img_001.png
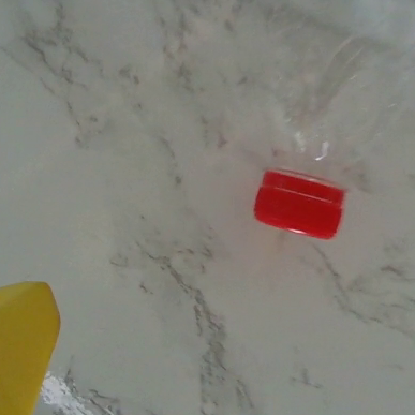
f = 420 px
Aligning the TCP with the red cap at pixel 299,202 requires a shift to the right.
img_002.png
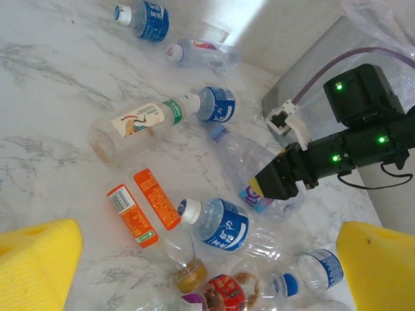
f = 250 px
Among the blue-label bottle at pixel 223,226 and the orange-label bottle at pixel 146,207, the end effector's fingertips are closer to the orange-label bottle.
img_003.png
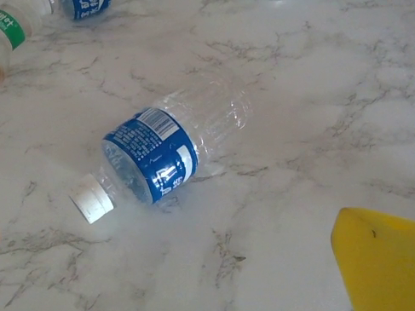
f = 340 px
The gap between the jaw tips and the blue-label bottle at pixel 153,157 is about 14 cm.
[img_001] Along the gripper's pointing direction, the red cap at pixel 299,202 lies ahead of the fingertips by 5 cm.
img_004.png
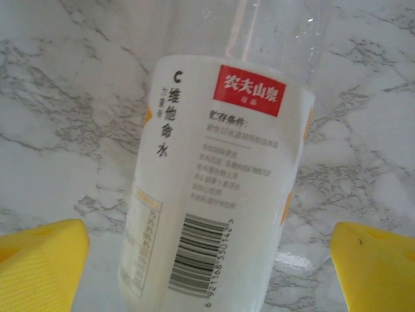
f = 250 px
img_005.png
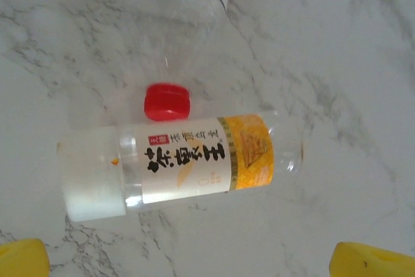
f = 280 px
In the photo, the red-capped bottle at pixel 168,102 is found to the left of the gripper.
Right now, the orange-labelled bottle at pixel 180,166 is 7 cm from the gripper tips.
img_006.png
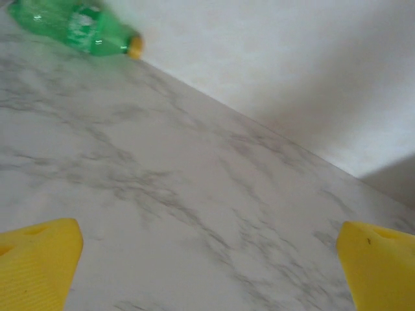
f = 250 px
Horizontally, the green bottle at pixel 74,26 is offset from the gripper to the left.
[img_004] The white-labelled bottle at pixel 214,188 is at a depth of 8 cm.
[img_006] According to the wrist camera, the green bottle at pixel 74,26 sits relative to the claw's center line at 6 cm up.
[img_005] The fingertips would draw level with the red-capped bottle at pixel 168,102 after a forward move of 12 cm.
